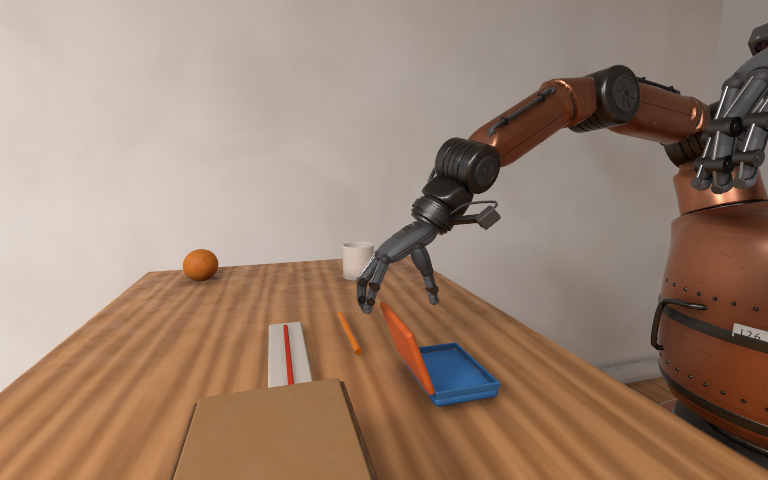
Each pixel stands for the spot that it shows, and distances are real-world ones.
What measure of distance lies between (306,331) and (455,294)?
38.2 centimetres

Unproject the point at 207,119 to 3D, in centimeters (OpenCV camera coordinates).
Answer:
(-57.8, -39.5, 131.3)

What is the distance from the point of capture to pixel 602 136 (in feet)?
5.690

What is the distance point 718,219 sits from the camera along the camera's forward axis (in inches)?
26.87

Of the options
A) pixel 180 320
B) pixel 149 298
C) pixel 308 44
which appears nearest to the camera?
pixel 180 320

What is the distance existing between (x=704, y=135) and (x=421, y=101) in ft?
4.211

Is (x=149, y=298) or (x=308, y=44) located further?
(x=308, y=44)

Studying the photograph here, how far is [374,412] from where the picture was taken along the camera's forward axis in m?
0.493

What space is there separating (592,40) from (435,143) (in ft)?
2.643

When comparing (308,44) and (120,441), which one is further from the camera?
(308,44)

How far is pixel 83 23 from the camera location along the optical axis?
118.4 cm

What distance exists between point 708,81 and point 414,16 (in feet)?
4.728

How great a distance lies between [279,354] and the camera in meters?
0.626

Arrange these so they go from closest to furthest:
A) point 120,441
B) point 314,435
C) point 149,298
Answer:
point 314,435 < point 120,441 < point 149,298

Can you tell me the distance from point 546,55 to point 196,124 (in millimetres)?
1345

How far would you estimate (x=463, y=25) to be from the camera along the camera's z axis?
1.491 metres

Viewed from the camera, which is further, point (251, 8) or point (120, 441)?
point (251, 8)

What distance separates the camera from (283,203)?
1420 millimetres

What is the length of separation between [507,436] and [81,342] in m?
0.721

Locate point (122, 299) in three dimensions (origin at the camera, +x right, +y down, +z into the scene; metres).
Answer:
(-0.617, 0.140, 0.946)

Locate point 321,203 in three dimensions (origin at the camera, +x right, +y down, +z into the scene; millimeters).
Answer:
(-227, -133, 1456)

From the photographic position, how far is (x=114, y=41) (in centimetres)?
121.1

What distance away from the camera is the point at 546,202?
1712 mm
